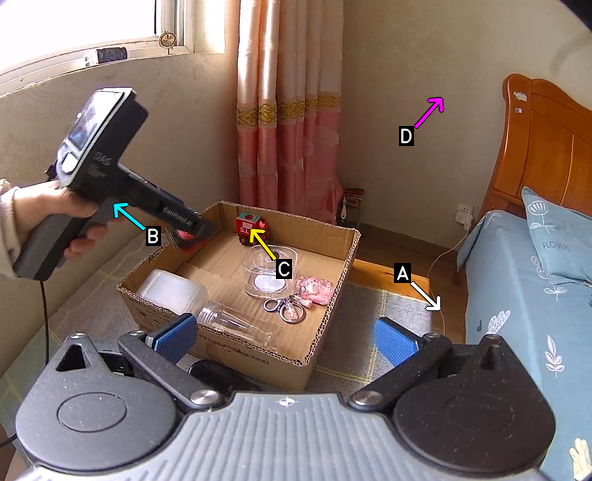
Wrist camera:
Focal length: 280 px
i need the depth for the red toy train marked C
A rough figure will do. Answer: 0.45m.
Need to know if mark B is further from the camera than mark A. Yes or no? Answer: No.
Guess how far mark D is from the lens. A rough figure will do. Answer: 0.92m.
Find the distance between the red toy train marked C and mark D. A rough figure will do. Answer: 1.07m.
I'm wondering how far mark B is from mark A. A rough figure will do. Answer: 1.20m.
